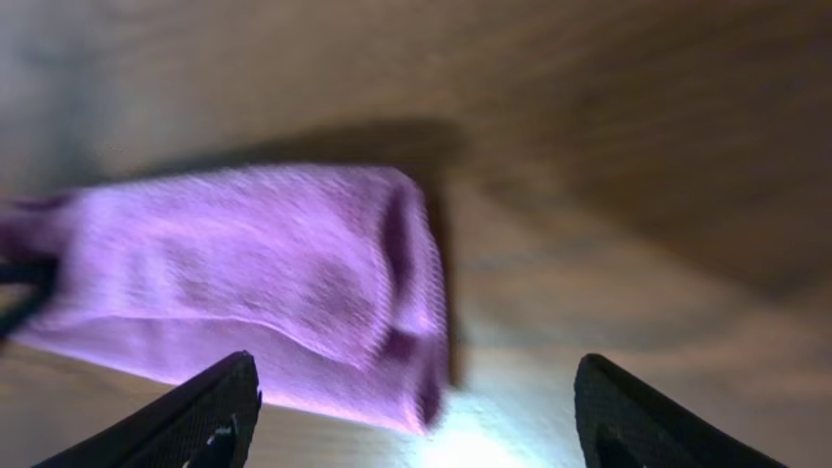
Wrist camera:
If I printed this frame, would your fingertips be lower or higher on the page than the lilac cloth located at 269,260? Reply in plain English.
In the frame, the fingertips appear lower than the lilac cloth located at 269,260.

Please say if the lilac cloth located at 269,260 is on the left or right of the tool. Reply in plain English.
The lilac cloth located at 269,260 is positioned to the gripper's left.

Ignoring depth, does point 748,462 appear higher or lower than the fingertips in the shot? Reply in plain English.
Point 748,462 is lower in the shot.

